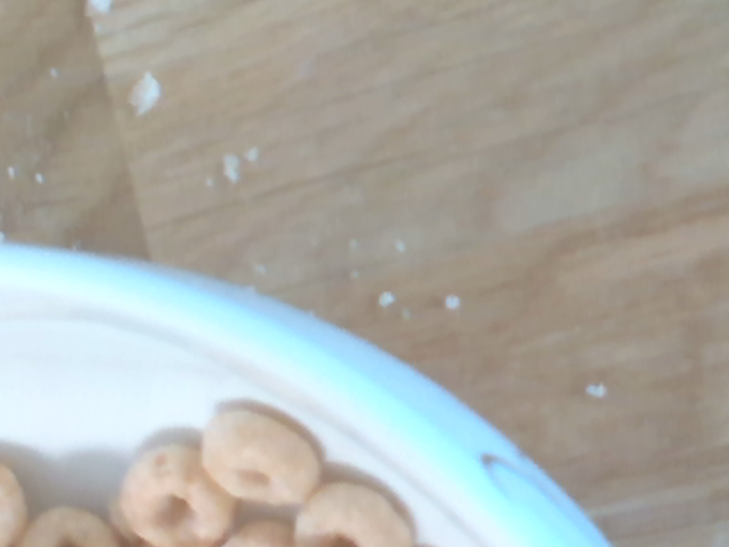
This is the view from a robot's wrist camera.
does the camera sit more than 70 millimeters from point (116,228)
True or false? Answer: True
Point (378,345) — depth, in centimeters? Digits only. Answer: 16.8
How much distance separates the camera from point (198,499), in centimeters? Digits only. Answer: 15.7
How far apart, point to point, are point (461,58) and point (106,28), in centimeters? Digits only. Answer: 4.6
